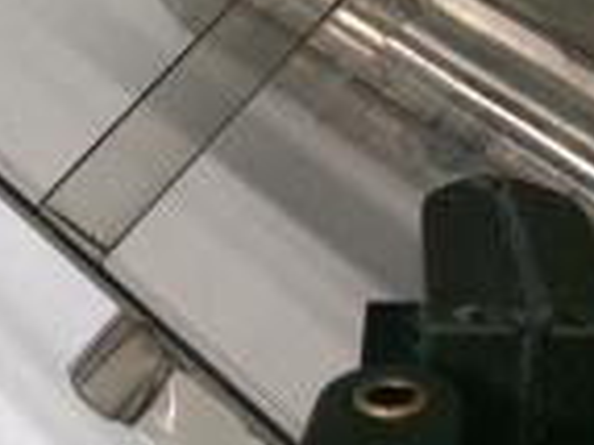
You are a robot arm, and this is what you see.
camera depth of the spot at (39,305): 21.4 centimetres
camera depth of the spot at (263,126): 21.4 centimetres
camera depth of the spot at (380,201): 19.9 centimetres
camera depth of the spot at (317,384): 18.7 centimetres
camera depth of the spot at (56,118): 23.3 centimetres
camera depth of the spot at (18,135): 23.5 centimetres
